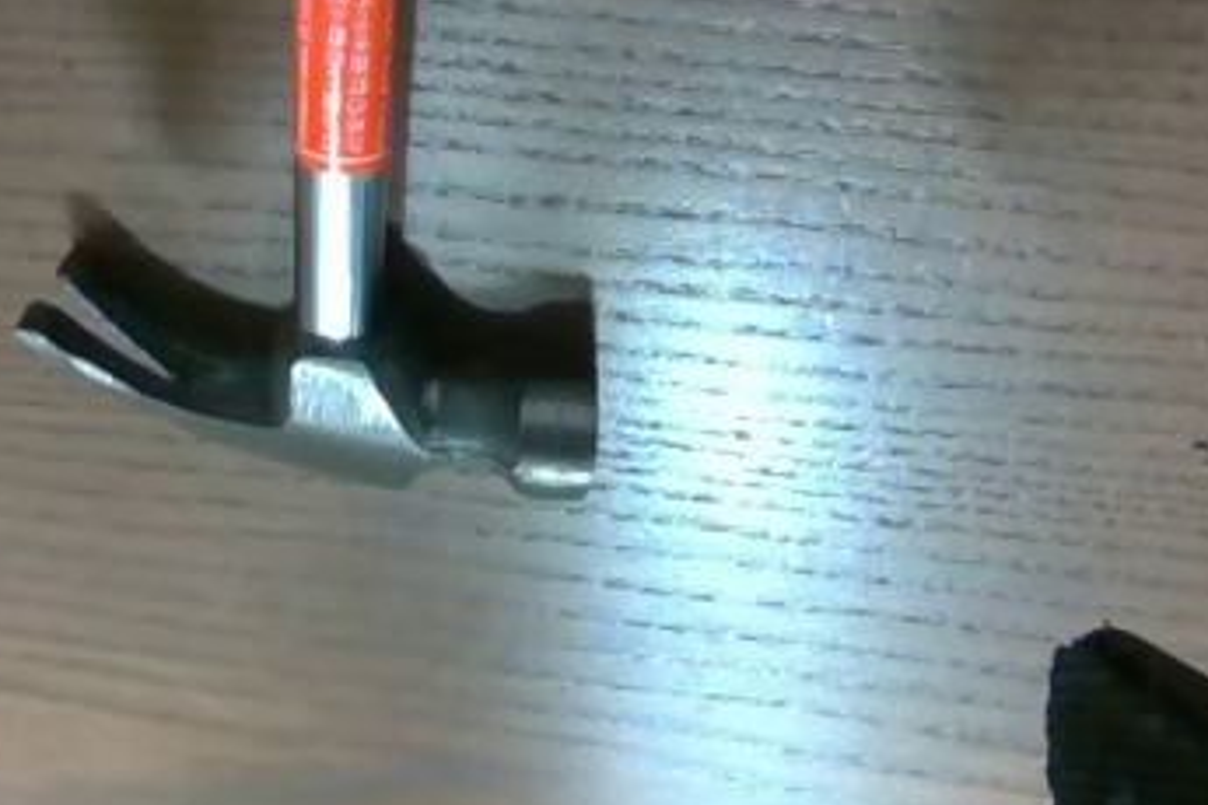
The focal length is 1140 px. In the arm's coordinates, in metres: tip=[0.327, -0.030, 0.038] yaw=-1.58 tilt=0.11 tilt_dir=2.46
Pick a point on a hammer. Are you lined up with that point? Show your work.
Hammer: pixel (376, 383)
Spot straight below the gripper: (528, 408)
Offset right in the image ≈ -0.016 m
Offset up in the image ≈ 0.004 m
Image right, in the arm's axes = (cos(yaw), sin(yaw)) = (cos(-1.58), sin(-1.58)) = (-0.009, -1.000)
Image up, in the arm's axes = (-sin(yaw), cos(yaw)) = (1.000, -0.009)
Move = offset right · image right + offset up · image up = -0.016 · (-0.009, -1.000) + 0.004 · (1.000, -0.009) = (0.004, 0.016) m
Target = tip + move = (0.327, -0.030) + (0.004, 0.016) = (0.331, -0.014) m
Distance to move = √(0.004² + 0.016²) = 0.016 m
Lined up (within 0.02 m)? 0.016 < 0.02, so yes
